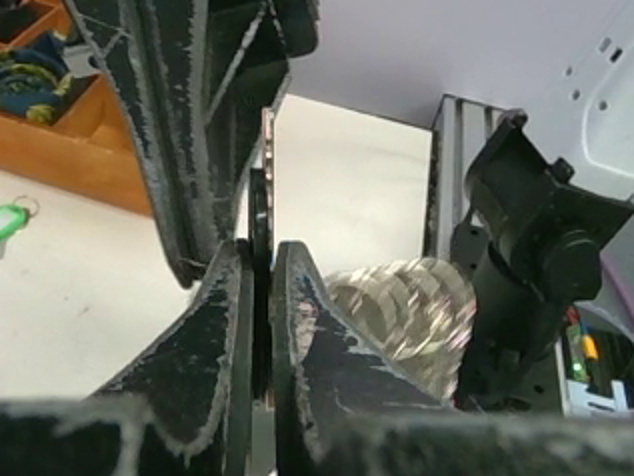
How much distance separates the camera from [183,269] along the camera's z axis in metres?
0.182

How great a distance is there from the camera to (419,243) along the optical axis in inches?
23.82

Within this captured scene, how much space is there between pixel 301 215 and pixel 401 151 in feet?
0.471

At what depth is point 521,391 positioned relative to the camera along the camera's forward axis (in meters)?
0.499

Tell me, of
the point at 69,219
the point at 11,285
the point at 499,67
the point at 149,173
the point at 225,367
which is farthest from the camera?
the point at 499,67

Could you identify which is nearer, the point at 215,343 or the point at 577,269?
the point at 215,343

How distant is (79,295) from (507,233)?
0.264m

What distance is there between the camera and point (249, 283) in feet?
0.401

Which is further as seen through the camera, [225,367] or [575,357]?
[575,357]

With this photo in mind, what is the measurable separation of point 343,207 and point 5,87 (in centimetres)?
27.3

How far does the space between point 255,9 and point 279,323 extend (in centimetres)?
12.4

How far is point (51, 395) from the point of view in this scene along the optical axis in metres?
0.435

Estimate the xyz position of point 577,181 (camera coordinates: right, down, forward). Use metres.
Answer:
(0.138, -0.031, 0.421)

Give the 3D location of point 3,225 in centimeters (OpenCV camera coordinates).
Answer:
(-21.2, -0.9, 51.8)

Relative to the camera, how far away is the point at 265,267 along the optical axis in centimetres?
13.5

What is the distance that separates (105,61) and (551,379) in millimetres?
413

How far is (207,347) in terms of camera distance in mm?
95

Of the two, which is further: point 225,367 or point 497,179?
point 497,179

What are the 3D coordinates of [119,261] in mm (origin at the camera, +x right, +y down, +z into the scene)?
(-133, 15, 521)

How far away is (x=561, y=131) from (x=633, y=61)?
0.170ft

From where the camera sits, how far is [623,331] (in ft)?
1.875

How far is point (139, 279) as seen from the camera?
20.25 inches

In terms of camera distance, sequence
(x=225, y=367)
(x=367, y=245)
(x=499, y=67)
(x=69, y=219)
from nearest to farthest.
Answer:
(x=225, y=367) < (x=69, y=219) < (x=367, y=245) < (x=499, y=67)
